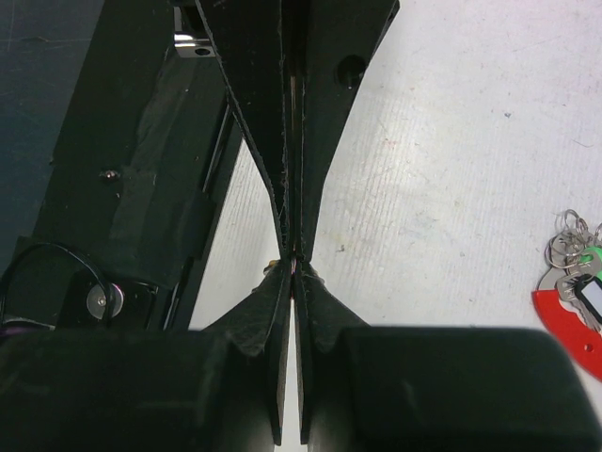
The point at [81, 95] lies at roughly 12.9 inches from the camera.
In terms of distance to the camera, between the point at [354, 169] and the point at [326, 126] the larger belongs to the point at [354, 169].
The range from the camera to the point at [311, 167] is 4.7 inches.
The photo places the point at [593, 272] at a depth of 11.9 inches.
From the point at [354, 169] to the point at [311, 167] it is 8.1 inches.
In camera coordinates, the point at [253, 123] has a depth of 4.3 inches.
The estimated depth of the point at [349, 214] from the camera is 12.4 inches.
